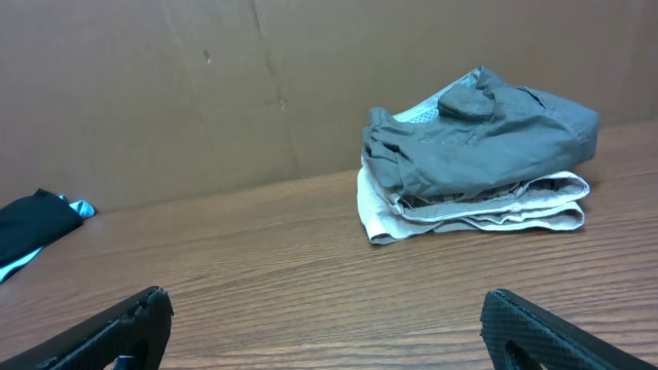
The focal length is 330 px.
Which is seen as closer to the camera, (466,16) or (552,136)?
(552,136)

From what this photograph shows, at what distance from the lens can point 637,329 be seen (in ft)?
0.842

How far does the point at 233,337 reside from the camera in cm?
33.1

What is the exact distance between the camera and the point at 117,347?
7.2 cm

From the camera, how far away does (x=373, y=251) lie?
1.340ft

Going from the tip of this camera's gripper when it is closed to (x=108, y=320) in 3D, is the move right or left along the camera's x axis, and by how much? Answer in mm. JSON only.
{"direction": "left", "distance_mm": 46}

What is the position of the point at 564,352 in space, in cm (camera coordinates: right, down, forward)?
(4.6, 3.2, 6.3)

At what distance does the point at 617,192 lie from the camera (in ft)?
1.355

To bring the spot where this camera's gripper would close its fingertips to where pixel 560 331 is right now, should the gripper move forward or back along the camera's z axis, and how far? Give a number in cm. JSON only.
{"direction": "back", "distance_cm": 2.9}

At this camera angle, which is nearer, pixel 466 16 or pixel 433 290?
pixel 433 290

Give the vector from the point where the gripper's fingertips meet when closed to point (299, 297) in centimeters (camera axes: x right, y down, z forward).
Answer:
(-2.9, 8.9, 26.8)

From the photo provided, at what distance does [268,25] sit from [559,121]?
1.474ft

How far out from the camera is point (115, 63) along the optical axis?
57.2 cm

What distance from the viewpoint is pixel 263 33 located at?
0.556 m

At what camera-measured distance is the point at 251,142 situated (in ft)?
2.095

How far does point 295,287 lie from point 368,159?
19.7 centimetres

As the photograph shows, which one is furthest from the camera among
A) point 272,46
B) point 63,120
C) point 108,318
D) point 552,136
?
point 63,120

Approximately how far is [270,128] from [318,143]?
9.3cm

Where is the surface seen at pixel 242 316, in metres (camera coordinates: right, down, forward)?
(-0.090, 0.142, 0.355)

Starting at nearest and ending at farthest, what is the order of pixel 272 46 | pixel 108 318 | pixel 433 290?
pixel 108 318
pixel 433 290
pixel 272 46

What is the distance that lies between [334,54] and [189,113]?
0.931 ft

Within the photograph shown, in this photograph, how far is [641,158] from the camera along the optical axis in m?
0.471

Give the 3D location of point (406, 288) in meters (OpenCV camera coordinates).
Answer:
(0.083, 0.108, 0.342)

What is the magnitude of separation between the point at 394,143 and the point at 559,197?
0.205 metres

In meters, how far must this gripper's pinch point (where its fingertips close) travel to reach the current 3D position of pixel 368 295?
0.266

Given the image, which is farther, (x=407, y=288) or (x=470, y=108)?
(x=470, y=108)

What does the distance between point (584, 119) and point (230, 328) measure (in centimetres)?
47.2
